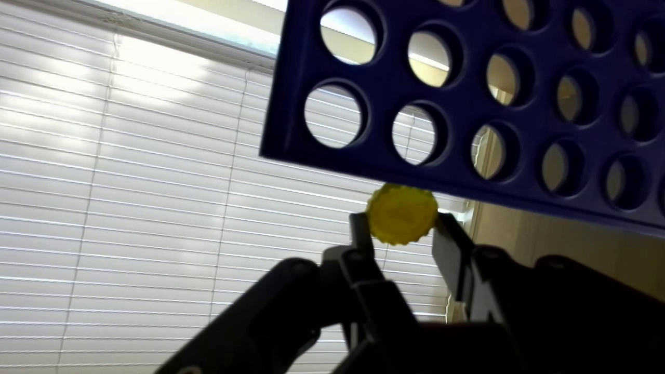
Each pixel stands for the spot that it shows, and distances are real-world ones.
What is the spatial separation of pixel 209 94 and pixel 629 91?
58.0cm

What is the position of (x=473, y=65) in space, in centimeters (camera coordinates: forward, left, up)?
(15.6, -5.6, 5.1)

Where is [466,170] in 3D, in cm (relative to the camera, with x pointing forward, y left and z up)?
(15.8, -5.4, 0.8)

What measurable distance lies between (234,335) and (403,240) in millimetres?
92

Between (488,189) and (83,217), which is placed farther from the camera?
(83,217)

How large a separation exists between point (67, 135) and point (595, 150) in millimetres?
646

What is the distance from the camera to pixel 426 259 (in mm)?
800

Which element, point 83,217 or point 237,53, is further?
point 237,53

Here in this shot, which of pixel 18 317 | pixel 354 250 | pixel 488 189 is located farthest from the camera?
pixel 18 317

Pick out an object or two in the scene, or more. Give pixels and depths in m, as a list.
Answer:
- yellow disc (403, 214): 0.163 m

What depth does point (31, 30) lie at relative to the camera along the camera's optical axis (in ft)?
1.762

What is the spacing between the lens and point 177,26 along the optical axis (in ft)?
1.967

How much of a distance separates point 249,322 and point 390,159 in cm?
8.3

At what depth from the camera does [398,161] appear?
0.151 metres

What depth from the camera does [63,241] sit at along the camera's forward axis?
56.8cm

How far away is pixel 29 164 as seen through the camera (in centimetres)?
54.6

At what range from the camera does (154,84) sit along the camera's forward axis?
59.8cm

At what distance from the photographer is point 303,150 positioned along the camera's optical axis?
142 millimetres
